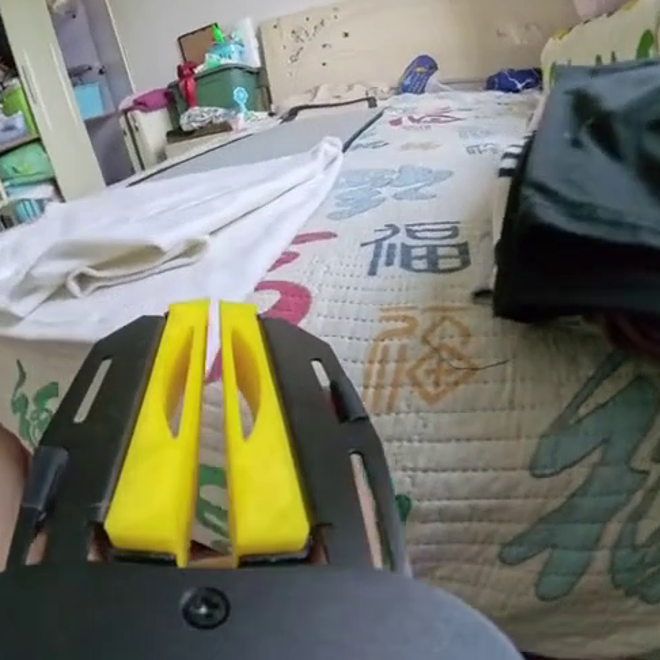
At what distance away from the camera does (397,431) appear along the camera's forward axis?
210 mm

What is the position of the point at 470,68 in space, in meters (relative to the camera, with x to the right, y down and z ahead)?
(1.124, -1.779, 2.383)

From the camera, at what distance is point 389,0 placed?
2.308 metres

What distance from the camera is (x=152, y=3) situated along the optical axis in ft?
8.385

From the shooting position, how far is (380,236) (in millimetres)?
382

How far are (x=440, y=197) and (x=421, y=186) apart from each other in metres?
0.055

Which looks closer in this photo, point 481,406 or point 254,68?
point 481,406

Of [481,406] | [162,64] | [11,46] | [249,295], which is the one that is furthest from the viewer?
[162,64]

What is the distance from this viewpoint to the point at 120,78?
2.977m

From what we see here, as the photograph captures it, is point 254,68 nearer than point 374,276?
No

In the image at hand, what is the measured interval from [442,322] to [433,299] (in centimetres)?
2.6

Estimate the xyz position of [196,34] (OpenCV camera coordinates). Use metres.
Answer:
(-0.989, -2.625, 2.689)

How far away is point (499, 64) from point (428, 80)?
56.3cm

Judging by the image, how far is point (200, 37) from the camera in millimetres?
2704

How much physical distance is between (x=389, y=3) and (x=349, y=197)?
9.485 feet

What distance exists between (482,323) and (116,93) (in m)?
4.322

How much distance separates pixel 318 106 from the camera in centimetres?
226.6

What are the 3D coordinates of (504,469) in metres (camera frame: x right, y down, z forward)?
(0.091, 0.067, 0.185)

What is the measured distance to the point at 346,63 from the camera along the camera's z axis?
2.577 meters

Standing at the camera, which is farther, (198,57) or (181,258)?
(198,57)

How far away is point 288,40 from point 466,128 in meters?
2.566

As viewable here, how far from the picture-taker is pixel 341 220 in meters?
0.444

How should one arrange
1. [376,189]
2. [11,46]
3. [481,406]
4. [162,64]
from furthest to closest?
[162,64]
[11,46]
[376,189]
[481,406]
